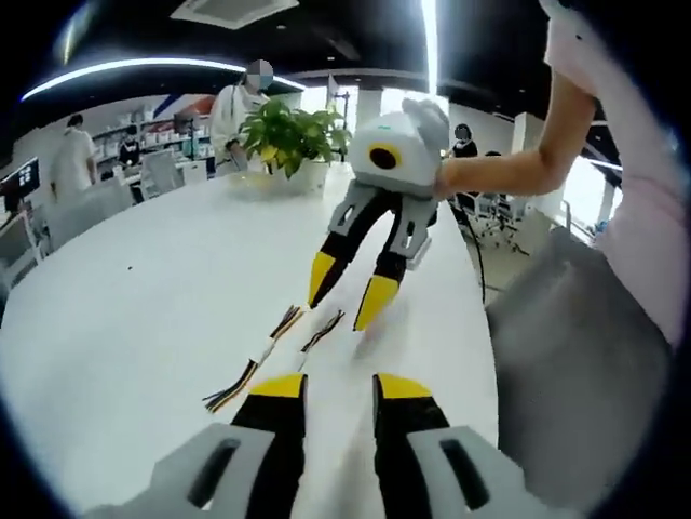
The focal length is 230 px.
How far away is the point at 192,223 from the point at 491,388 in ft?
2.227

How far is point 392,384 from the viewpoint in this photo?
9.7cm

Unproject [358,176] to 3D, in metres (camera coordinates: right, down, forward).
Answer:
(0.015, -0.088, 0.206)

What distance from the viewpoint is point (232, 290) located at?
0.291 m

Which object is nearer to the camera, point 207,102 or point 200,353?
point 200,353

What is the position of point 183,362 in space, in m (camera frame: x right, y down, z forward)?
(-0.168, 0.099, 0.180)

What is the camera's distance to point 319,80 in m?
4.196

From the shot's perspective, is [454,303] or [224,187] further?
[224,187]

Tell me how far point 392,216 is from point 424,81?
5313mm

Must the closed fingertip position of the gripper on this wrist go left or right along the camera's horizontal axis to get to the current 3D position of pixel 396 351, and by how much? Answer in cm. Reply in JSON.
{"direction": "right", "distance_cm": 6.1}

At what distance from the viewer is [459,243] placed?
1.701 ft

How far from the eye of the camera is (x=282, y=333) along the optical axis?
240 millimetres

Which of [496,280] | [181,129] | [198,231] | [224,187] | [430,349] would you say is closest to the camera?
[430,349]

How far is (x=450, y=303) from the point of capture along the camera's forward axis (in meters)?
0.312

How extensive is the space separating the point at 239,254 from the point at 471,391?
0.402 meters

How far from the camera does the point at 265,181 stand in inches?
26.38

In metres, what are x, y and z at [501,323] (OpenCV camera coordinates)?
(0.238, 0.083, 0.274)

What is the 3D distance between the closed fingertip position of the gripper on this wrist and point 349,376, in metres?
0.095

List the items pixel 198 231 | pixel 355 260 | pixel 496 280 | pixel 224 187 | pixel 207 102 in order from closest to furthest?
pixel 355 260, pixel 198 231, pixel 224 187, pixel 496 280, pixel 207 102

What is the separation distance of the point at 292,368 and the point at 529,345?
0.278m

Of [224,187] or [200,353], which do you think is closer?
[200,353]

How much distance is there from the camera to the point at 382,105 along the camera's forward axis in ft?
14.174

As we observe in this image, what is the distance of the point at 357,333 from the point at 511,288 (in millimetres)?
257

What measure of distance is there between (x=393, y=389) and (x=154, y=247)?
531 millimetres

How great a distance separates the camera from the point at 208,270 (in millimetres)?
324

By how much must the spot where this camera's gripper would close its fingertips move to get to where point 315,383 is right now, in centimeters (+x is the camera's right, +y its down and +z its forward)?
(-2.3, 5.6, 6.8)

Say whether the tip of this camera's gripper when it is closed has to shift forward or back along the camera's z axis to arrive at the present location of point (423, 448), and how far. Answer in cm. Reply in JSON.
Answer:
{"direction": "back", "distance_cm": 7.6}
